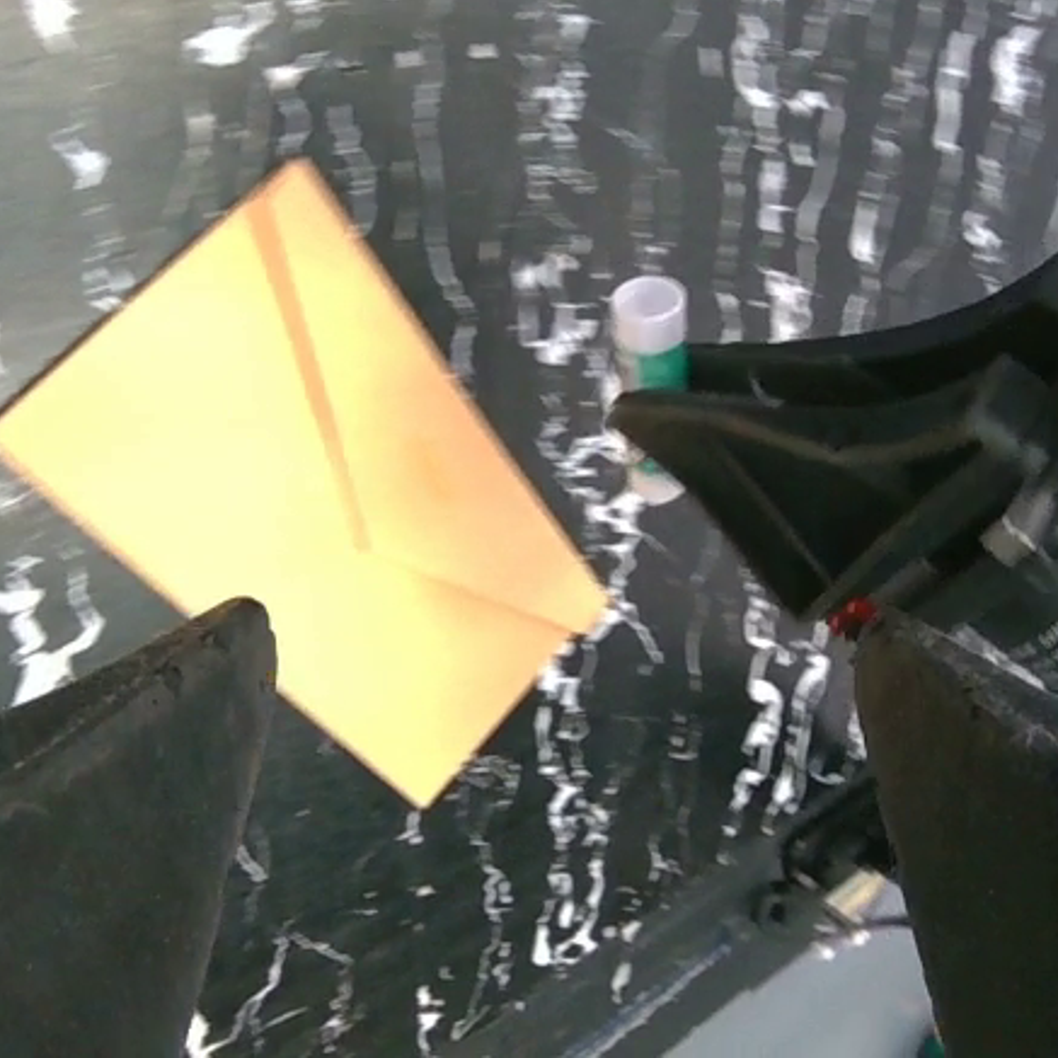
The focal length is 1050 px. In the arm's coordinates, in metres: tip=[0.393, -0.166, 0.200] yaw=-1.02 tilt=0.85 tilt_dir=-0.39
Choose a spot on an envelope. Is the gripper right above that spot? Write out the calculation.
Envelope: at (250, 434)
Going straight down, the gripper lands at: (102, 347)
Error right in the picture ≈ 0.037 m
Error up in the picture ≈ -0.033 m
Picture right, in the arm's axes = (cos(yaw), sin(yaw)) = (cos(-1.02), sin(-1.02)) = (0.523, -0.852)
Picture up, in the arm's axes = (-sin(yaw), cos(yaw)) = (0.852, 0.523)
Move = error right × picture right + error up × picture up = 0.037 × (0.523, -0.852) + (-0.033) × (0.852, 0.523) = (-0.009, -0.049) m
Goal = tip + move = (0.393, -0.166) + (-0.009, -0.049) = (0.384, -0.215) m
Length of the move = √((-0.009)² + (-0.049)²) = 0.050 m
Lined up (within 0.02 m)? 0.050 ≥ 0.02, so no
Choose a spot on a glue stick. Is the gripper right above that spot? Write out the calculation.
Glue stick: at (650, 301)
Going straight down, the gripper lands at: (102, 347)
Error right in the picture ≈ 0.121 m
Error up in the picture ≈ 0.006 m
Picture right, in the arm's axes = (cos(yaw), sin(yaw)) = (cos(-1.02), sin(-1.02)) = (0.523, -0.852)
Picture up, in the arm's axes = (-sin(yaw), cos(yaw)) = (0.852, 0.523)
Move = error right × picture right + error up × picture up = 0.121 × (0.523, -0.852) + 0.006 × (0.852, 0.523) = (0.068, -0.100) m
Goal = tip + move = (0.393, -0.166) + (0.068, -0.100) = (0.461, -0.266) m
Length of the move = √(0.068² + (-0.100)²) = 0.121 m
Lined up (within 0.02 m)? 0.121 ≥ 0.02, so no
